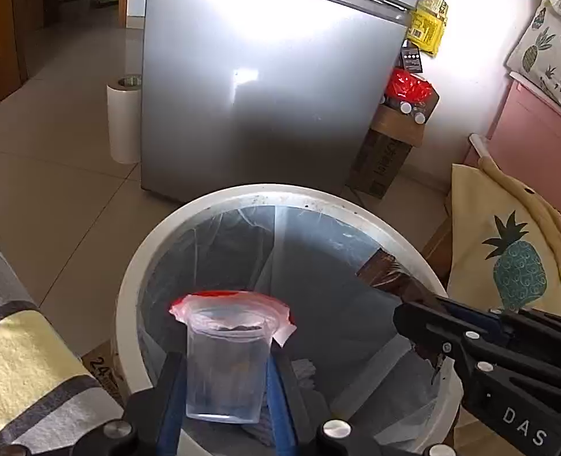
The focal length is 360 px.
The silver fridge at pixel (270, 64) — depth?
61 cm
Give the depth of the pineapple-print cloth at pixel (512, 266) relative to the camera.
44 cm
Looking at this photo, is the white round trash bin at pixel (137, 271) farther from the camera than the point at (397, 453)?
yes
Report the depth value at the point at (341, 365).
33 cm
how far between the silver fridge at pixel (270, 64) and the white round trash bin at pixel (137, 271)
52 cm
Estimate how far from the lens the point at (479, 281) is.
50 cm
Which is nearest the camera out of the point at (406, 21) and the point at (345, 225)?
the point at (345, 225)
